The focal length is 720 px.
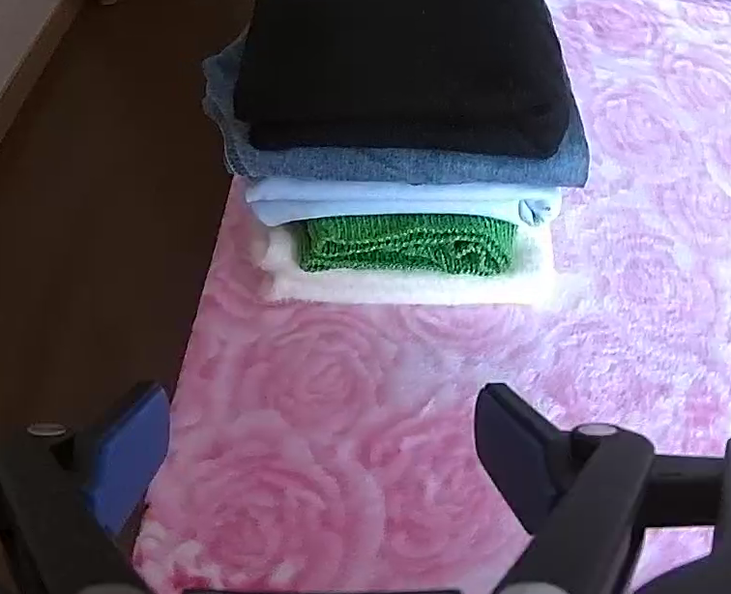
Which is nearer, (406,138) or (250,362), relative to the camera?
(406,138)

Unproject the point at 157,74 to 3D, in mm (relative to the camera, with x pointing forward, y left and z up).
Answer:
(1529, 465, 494)

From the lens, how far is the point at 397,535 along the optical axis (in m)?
0.463

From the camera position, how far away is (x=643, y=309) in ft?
1.807

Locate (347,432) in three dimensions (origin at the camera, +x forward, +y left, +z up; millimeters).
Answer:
(506, 12, -95)

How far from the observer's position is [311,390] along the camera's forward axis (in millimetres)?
525

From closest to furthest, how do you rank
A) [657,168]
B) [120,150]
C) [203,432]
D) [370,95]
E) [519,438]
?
[519,438] → [370,95] → [203,432] → [657,168] → [120,150]

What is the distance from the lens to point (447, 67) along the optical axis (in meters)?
0.447

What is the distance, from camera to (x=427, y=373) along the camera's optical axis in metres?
0.532

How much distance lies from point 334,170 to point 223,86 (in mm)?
98

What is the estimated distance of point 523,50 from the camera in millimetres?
461

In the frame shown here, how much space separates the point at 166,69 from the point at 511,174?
1278 millimetres

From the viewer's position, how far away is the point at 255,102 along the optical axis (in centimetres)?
43.1

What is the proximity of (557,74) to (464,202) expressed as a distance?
0.353 feet

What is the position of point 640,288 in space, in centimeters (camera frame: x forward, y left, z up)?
(56.2, -22.2, 0.4)

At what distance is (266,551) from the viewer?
1.500ft

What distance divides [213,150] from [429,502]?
1.065m

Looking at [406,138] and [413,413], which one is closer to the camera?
[406,138]

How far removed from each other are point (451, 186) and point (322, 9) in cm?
15.0

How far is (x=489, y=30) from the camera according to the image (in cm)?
46.8

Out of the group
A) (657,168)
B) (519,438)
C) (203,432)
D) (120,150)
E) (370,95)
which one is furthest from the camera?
(120,150)

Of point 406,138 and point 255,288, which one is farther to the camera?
point 255,288

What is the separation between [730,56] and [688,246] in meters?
0.301
